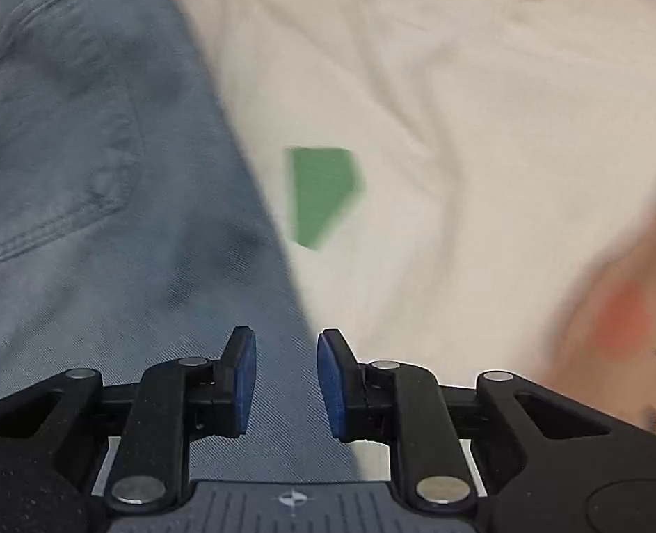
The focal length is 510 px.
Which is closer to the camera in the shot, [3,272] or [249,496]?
[249,496]

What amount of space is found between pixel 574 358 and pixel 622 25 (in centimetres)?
20.9

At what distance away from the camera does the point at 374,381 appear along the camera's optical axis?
103 mm

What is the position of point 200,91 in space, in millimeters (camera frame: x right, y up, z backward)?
(-65, 89, -247)

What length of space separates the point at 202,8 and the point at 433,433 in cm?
30.0

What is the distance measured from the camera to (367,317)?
0.235m

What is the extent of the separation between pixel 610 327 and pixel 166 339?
0.688 feet

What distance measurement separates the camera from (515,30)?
268mm

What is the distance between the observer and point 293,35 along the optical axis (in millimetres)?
279

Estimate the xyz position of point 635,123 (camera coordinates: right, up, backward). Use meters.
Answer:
(0.174, 0.075, -0.244)

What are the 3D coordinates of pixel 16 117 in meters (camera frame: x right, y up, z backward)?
(-0.185, 0.086, -0.256)

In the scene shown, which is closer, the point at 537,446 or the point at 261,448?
the point at 537,446

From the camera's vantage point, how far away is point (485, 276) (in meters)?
0.236

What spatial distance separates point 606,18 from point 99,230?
322mm

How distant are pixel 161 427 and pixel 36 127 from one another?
25.1 cm

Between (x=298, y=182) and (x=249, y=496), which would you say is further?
(x=298, y=182)

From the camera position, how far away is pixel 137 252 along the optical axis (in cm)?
23.7

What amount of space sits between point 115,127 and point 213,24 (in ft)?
0.309

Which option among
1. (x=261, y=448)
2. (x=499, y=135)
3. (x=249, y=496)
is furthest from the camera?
(x=499, y=135)

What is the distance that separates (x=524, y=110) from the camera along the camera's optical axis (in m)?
0.255

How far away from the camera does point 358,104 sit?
0.871 ft

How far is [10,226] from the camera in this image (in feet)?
0.796

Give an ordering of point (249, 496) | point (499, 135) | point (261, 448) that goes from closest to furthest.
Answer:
point (249, 496)
point (261, 448)
point (499, 135)
